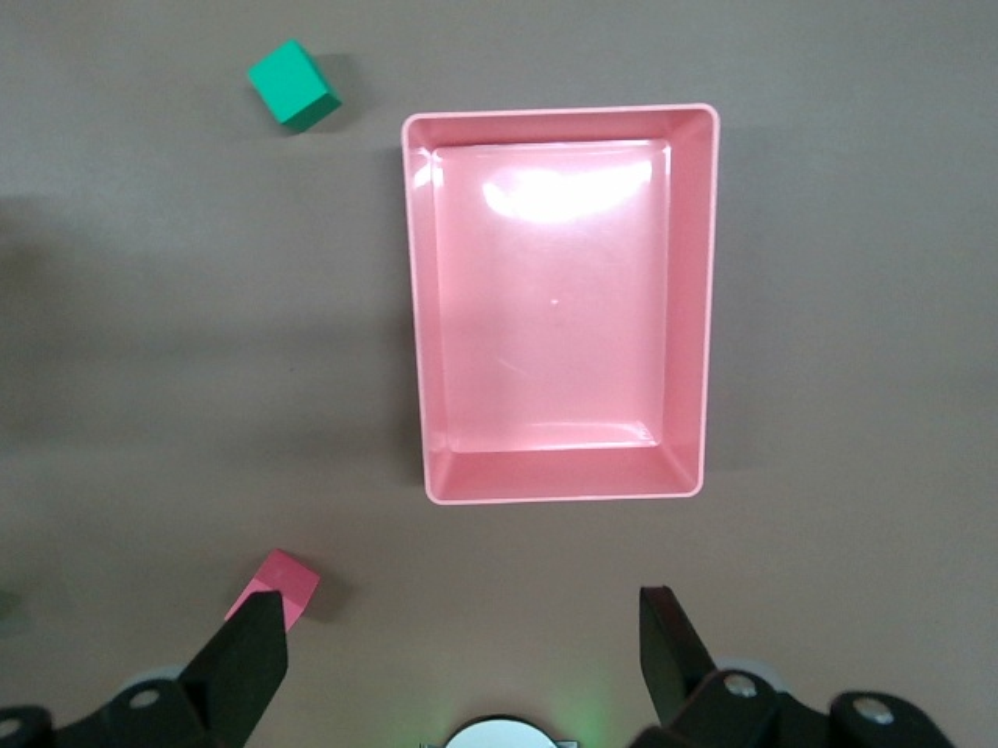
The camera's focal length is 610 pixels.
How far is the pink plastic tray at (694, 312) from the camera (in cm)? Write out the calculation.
True span ≈ 32.4 cm
Edges: (559, 111), (573, 499)
Apparent span = √((573 - 559)² + (499 - 111)²) = 388 px
Distance = focal length · true span / apparent span = 610 · 32.4 / 388 = 50.9 cm
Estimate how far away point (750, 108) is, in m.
0.537
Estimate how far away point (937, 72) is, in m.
0.528
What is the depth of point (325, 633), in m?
0.680
